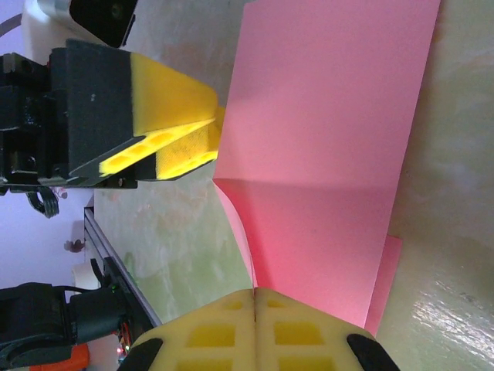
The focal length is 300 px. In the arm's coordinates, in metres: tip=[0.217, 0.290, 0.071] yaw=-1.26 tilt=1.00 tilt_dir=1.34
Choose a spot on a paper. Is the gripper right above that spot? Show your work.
Paper: pixel (324, 154)
Spot straight below the gripper: (355, 272)
Error right in the picture: about -0.013 m
Error up in the picture: about 0.050 m
Picture right, in the arm's axes = (cos(yaw), sin(yaw)) = (cos(-1.26), sin(-1.26)) = (0.306, -0.952)
Picture up, in the arm's axes = (-sin(yaw), cos(yaw)) = (0.952, 0.306)
Move = error right * picture right + error up * picture up = -0.013 * (0.306, -0.952) + 0.050 * (0.952, 0.306) = (0.044, 0.028) m
Target = tip + move = (0.217, 0.290) + (0.044, 0.028) = (0.261, 0.318) m
Distance to move = sqrt(0.044^2 + 0.028^2) = 0.052 m
Lined up (within 0.02 m)? 0.052 >= 0.02, so no
